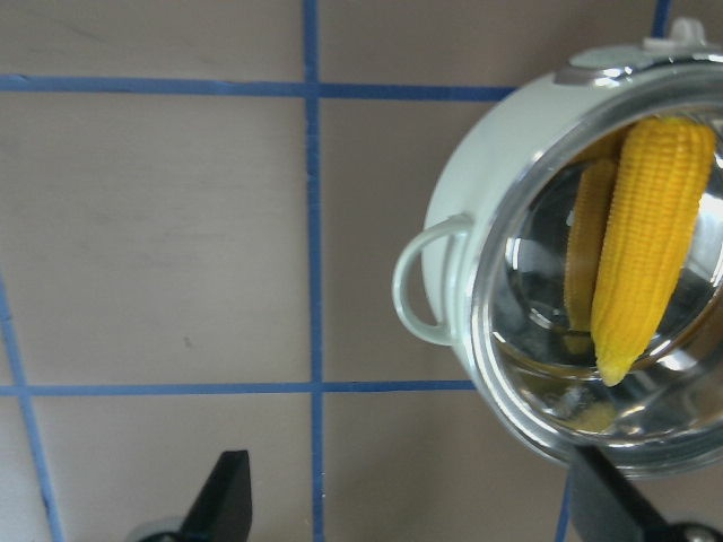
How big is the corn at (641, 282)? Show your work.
Actual size ≈ 16.9 cm
Opposite edges: (622, 378), (674, 119)
Size in pixels = √((674 - 622)² + (378 - 119)²) = 264 px
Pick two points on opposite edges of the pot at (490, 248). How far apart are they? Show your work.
Actual size ≈ 23.1 cm
Opposite edges: (557, 72), (557, 461)
Size in pixels = 461 - 72 = 389 px
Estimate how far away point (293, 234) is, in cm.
38.8
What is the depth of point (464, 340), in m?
0.284
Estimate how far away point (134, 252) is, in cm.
38.5
